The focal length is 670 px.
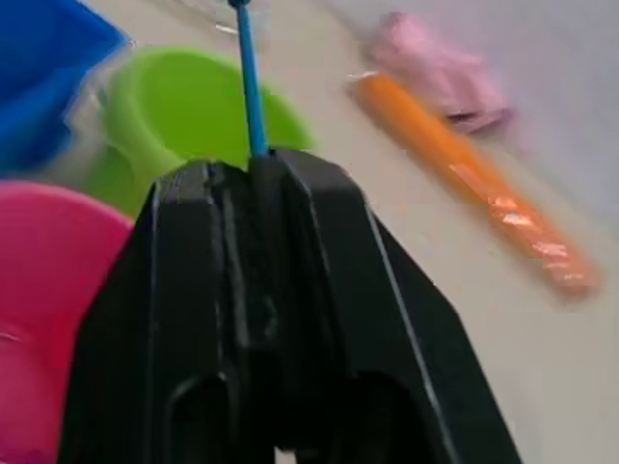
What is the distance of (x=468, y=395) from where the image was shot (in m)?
0.065

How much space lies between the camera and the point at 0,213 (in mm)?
206

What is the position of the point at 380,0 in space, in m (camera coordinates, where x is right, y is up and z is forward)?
(0.076, 0.251, 0.720)

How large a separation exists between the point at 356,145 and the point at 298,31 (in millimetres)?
160

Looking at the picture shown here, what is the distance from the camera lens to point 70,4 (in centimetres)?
32.6

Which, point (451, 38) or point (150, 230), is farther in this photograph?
point (451, 38)

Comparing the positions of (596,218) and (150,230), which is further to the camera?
(596,218)

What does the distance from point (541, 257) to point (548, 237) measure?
0.022m

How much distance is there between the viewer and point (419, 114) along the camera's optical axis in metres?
0.622

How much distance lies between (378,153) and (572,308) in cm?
21.2

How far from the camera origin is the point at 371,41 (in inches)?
28.77

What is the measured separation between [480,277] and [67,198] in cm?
41.6

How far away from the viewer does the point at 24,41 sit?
1.114 feet

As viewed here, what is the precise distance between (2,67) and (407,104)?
1.249 ft

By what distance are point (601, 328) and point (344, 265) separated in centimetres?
61.3

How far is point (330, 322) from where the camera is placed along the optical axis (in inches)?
2.55

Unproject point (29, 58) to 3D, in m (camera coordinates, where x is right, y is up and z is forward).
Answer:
(-0.154, 0.095, 0.344)

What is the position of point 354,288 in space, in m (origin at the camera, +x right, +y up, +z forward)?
(0.004, -0.005, 0.066)

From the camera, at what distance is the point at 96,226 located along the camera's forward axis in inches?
8.93

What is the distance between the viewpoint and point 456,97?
700 mm
